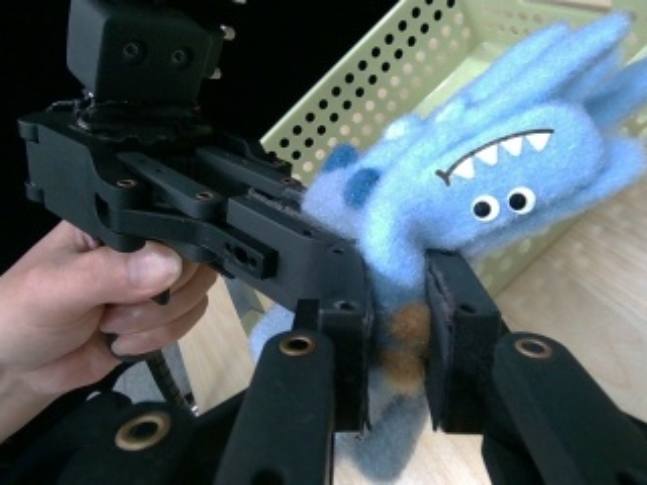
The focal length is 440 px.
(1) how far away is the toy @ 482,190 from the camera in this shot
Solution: 3.3 inches
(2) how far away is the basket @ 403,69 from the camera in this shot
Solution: 14.7 inches
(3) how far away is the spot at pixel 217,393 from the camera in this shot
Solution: 14.5 inches
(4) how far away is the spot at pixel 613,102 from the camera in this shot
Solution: 3.4 inches
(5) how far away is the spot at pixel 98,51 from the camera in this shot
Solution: 6.3 inches
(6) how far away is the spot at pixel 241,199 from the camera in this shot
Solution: 5.3 inches
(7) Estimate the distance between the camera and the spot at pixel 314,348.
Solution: 2.5 inches
